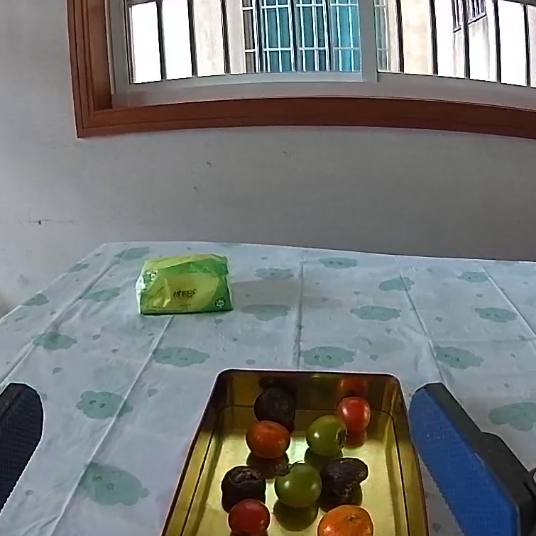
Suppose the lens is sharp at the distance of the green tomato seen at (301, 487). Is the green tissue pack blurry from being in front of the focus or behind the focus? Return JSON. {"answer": "behind the focus"}
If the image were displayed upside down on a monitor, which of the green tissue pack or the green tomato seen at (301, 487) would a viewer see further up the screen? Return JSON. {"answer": "the green tomato"}
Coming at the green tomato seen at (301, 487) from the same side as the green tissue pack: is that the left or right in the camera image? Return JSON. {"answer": "left"}
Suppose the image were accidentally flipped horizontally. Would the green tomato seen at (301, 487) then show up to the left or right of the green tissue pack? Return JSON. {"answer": "left"}
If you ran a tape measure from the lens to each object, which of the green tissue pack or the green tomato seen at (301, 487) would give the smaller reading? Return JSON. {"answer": "the green tomato"}
